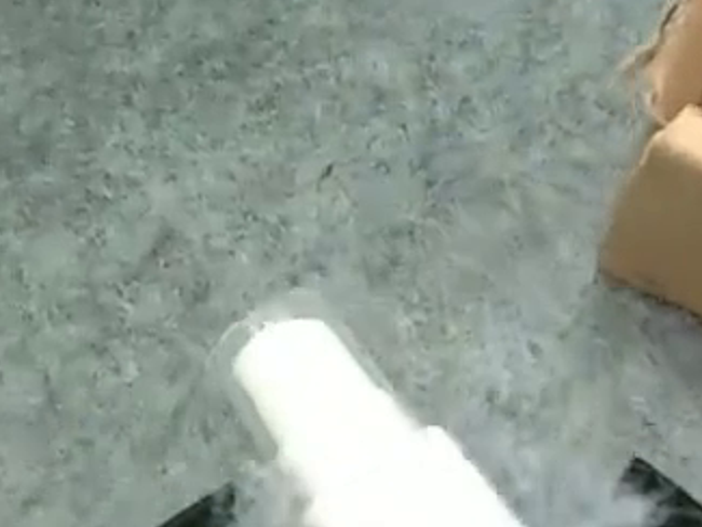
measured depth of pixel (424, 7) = 16.1 centimeters.
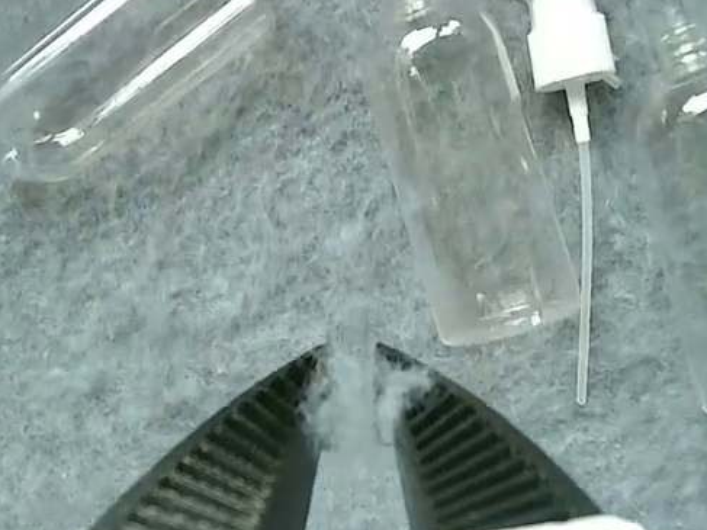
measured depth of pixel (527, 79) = 20.5 centimeters.
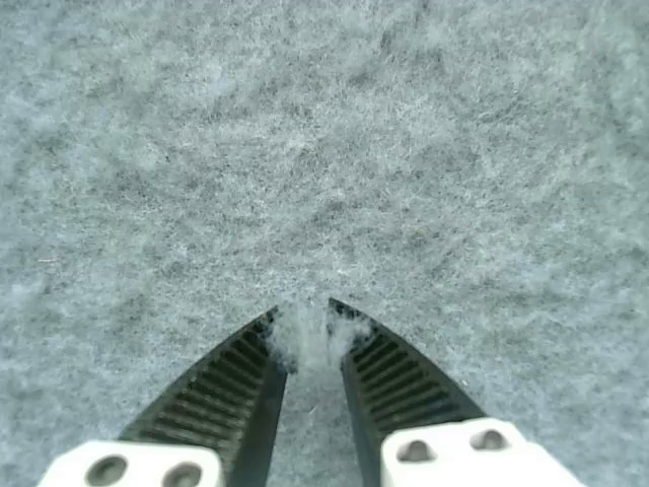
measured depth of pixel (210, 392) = 9.6 centimeters.
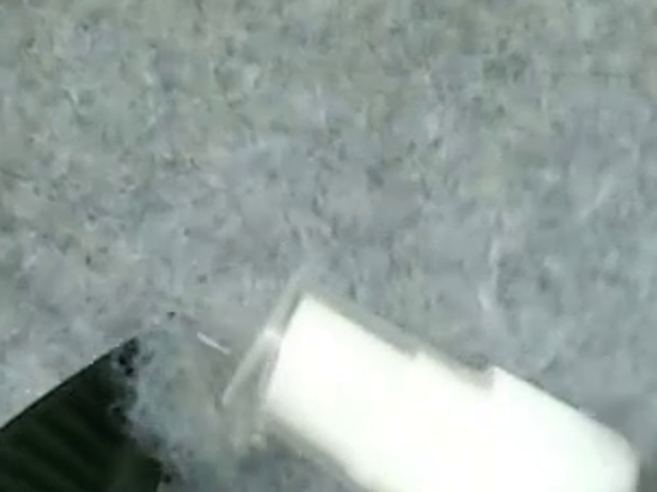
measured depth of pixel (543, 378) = 11.9 centimeters.
